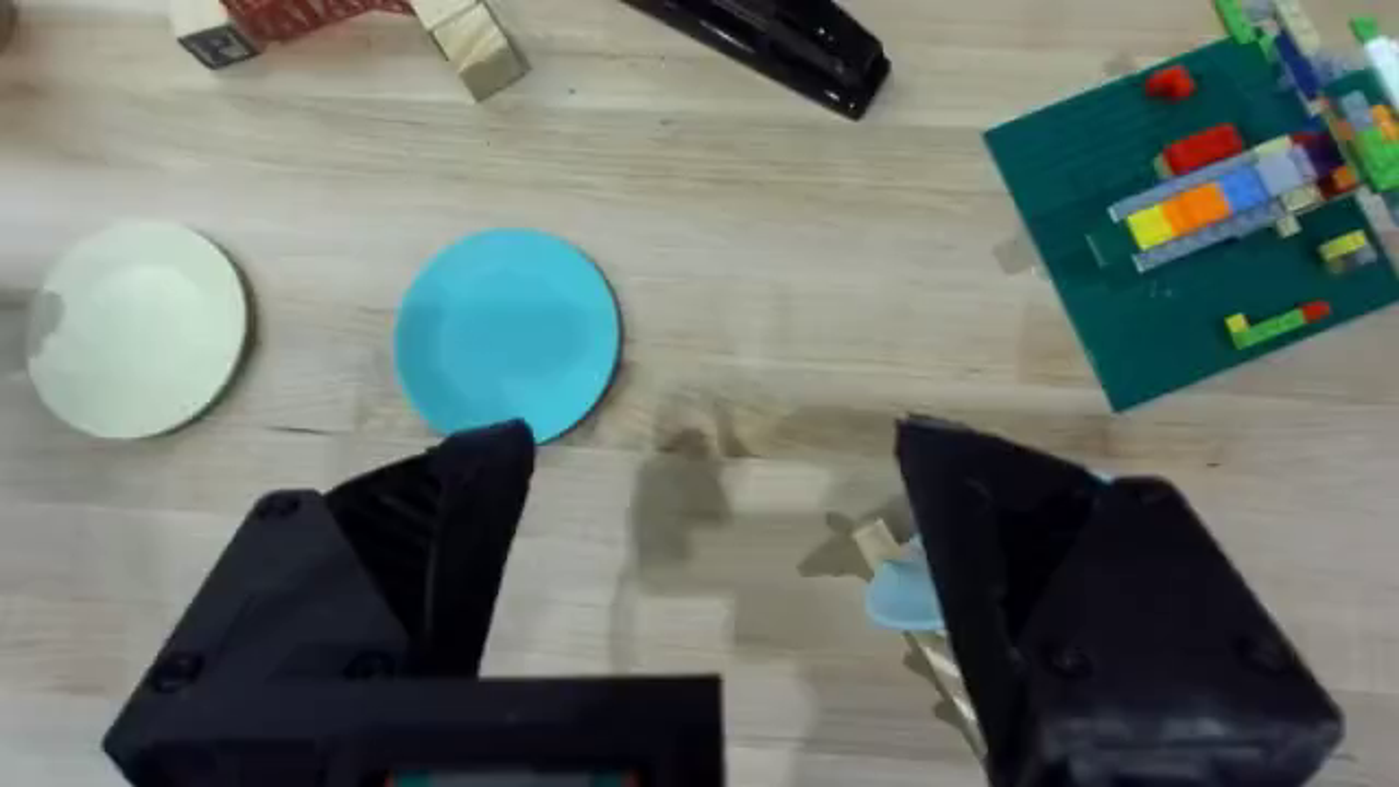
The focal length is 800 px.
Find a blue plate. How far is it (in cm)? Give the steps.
Position in the image: (508, 331)
Endpoints: (397, 323), (621, 343)
Size in pixels = √((621 - 397)² + (343 - 323)²) = 225 px
Real size ≈ 11.6 cm
Depth = focal length × real size / size in pixels = 800 × 11.6 / 225 = 41.2 cm
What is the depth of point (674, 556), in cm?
39.4
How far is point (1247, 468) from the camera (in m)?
0.391
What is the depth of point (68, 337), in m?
0.421
